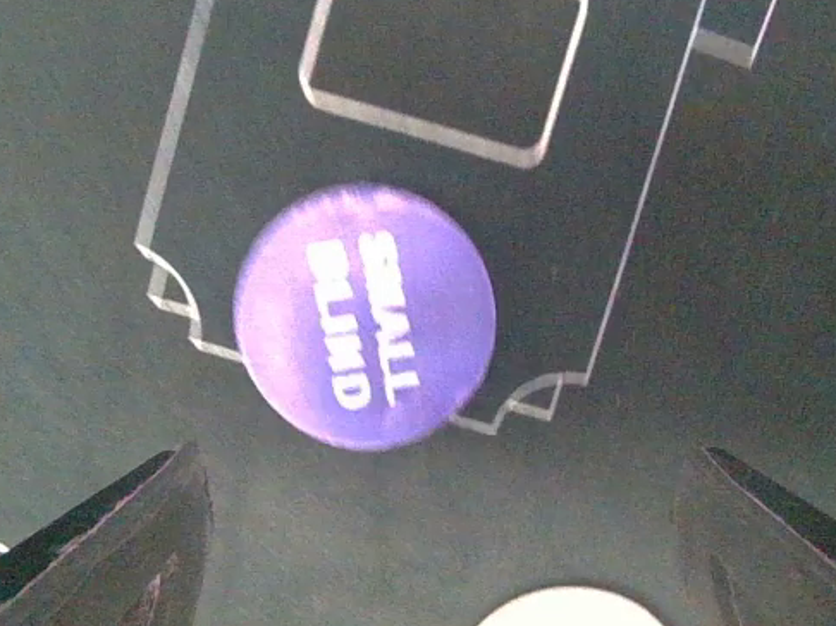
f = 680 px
- If a hook dragged the white round DEALER button at [556, 623] horizontally until it lined up with the picture's centre, would it move left or right?
Options: left | right
- left
- If you read the photo like a line of Hebrew text, does the white round DEALER button at [556, 623] come before or after the middle?
Options: after | before
- before
